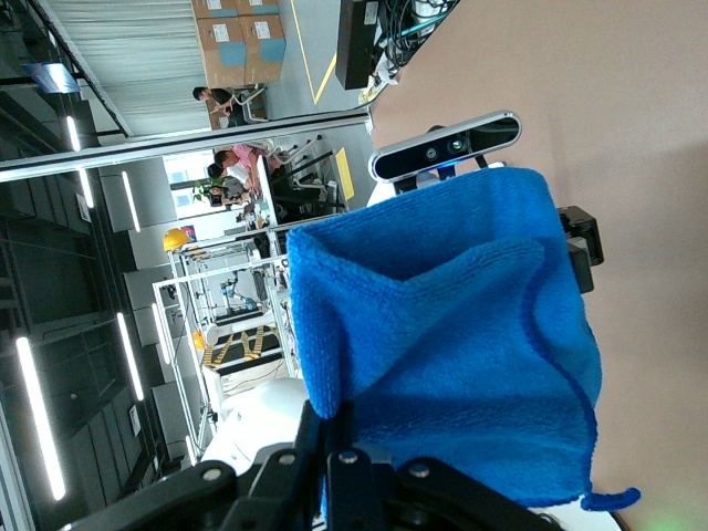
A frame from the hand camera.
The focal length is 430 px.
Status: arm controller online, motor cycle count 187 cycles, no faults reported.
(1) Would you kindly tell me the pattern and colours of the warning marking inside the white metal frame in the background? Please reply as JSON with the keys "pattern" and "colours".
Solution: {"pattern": "diagonal stripes", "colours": ["black", "yellow"]}
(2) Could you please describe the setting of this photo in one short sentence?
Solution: It is a large indoor workshop or lab space with people sitting at desks in the background.
(3) Distance of the towel located at column 465, row 333 from the lens (inches)?
Solution: 5.9
(4) In this image, is the spot at column 395, row 277 over 8.6 inches away from the camera?
Solution: No.
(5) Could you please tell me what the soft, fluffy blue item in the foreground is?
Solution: A towel or cloth
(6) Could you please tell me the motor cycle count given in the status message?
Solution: 187 cycles
